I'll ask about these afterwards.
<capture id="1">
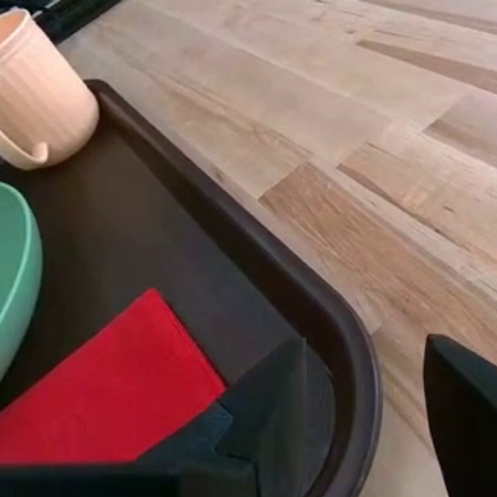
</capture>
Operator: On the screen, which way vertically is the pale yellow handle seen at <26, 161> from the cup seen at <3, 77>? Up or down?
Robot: down
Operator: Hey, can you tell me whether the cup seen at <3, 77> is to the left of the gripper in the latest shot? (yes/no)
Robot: Yes.
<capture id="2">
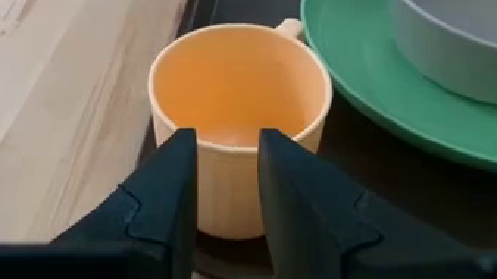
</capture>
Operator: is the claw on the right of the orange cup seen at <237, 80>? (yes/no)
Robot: No.
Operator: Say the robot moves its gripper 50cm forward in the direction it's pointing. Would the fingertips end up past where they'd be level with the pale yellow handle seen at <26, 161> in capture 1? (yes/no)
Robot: Yes.
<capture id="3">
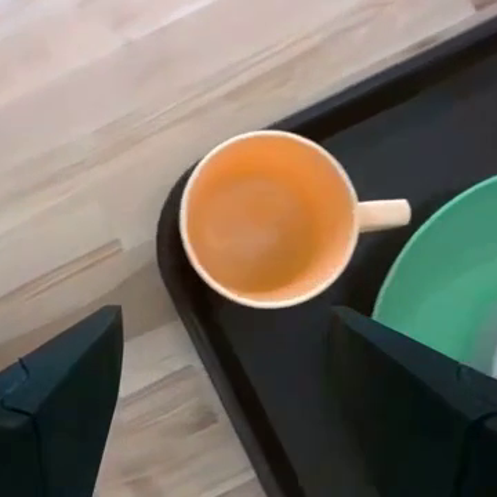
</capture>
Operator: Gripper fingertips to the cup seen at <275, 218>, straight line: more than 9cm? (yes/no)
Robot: Yes.
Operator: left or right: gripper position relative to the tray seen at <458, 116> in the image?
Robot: left
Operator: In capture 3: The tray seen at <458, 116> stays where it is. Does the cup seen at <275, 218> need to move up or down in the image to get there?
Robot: up
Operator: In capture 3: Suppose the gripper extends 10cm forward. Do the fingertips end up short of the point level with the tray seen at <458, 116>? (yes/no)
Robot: Yes.
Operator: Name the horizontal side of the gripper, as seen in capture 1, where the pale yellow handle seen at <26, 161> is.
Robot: left
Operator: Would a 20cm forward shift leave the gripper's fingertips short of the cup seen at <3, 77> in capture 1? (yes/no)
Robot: Yes.
